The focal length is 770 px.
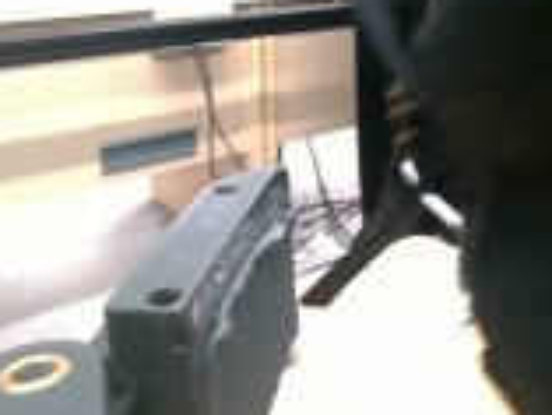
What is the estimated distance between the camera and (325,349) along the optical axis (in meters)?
0.627

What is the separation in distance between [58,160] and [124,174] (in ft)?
0.460

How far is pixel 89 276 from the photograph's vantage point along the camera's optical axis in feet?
6.150

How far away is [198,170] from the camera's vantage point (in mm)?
1773

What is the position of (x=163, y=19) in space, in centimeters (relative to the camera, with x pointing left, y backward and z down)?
(18.7, -137.6, -32.7)

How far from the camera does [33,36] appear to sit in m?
1.249

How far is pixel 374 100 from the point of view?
160.7cm

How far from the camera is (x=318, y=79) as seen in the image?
1.838 m

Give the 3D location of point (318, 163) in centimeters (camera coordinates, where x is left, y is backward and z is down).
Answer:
(-11.3, -195.8, -11.2)

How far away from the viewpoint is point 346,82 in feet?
6.173

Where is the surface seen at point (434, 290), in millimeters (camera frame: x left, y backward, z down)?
(-148, -702, 77)

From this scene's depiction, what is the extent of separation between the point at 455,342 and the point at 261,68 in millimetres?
1219

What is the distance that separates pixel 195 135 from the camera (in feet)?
5.664

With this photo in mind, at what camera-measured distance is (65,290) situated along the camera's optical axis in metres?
1.825
